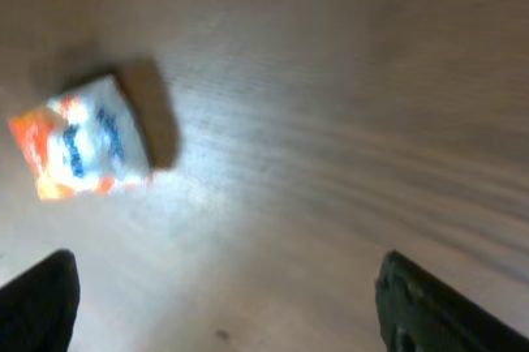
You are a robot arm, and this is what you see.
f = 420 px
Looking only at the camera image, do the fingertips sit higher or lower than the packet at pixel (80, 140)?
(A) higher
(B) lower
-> (B)
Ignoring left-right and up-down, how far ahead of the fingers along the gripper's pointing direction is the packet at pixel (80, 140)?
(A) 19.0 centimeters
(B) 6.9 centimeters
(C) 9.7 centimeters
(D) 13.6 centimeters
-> (C)
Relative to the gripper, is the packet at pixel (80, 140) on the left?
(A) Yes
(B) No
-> (A)
